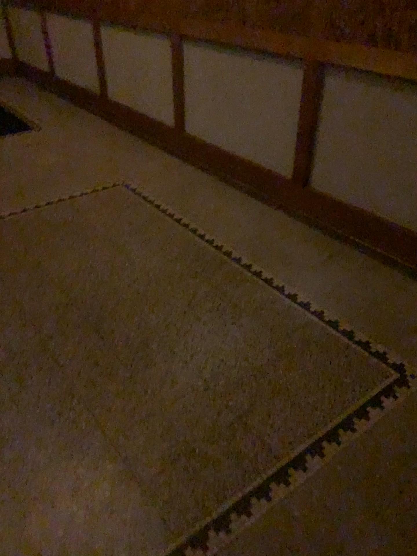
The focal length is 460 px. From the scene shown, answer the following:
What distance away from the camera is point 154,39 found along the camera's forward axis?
3.53 m

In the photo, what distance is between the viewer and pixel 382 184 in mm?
2316

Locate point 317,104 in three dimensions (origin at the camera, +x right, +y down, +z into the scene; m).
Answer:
(0.58, -0.90, 2.47)

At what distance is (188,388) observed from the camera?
173 cm

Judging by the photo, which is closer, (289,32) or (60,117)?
(289,32)

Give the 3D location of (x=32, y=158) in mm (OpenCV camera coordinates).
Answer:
(-1391, -901, 3674)

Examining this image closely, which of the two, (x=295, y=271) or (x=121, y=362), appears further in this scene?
(x=295, y=271)

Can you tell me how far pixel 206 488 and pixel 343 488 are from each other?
41 cm

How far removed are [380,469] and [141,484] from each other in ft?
2.45

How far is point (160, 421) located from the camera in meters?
1.61

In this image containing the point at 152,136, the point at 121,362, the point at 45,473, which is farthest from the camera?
the point at 152,136

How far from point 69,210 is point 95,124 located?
1.85 metres

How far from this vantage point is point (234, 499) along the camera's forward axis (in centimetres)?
137

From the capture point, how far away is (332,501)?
1.37 m

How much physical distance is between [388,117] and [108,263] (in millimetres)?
1543

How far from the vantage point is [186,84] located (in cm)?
338

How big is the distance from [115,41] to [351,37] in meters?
2.57

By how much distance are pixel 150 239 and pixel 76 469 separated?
1417 mm

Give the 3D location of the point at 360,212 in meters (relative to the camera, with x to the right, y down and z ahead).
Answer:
(0.82, -0.32, 2.47)

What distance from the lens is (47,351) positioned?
1.90 meters

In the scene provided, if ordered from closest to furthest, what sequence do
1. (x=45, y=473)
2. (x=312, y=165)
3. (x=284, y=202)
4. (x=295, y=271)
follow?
(x=45, y=473)
(x=295, y=271)
(x=312, y=165)
(x=284, y=202)

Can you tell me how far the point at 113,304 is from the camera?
2.14 meters

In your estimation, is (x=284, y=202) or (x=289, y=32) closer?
(x=289, y=32)
